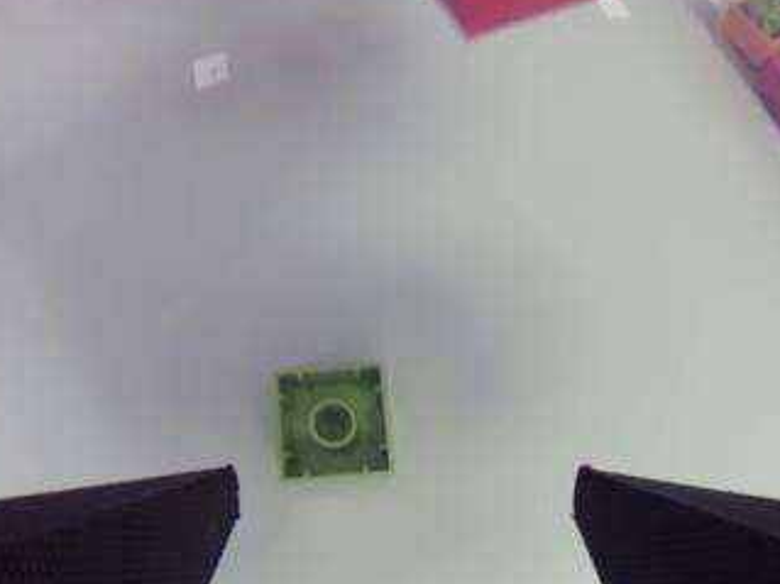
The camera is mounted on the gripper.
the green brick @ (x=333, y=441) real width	31 millimeters
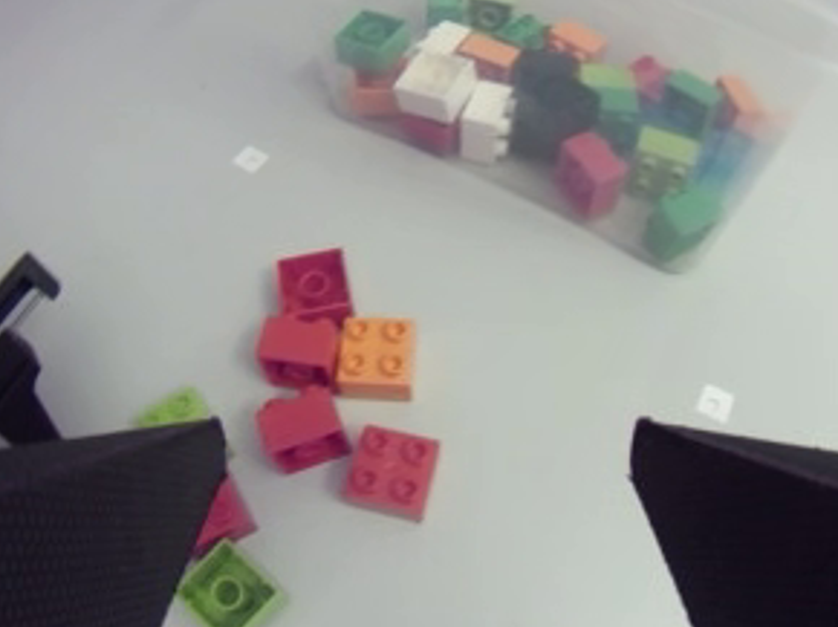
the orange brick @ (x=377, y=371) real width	32 millimeters
